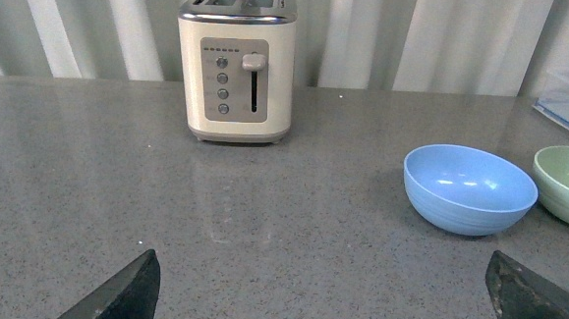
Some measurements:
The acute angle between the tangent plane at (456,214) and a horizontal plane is 75 deg.
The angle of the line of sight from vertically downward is 62 deg.
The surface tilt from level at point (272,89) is 84 deg.
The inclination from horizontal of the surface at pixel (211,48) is 89 deg.
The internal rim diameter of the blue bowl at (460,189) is 12.6 cm.
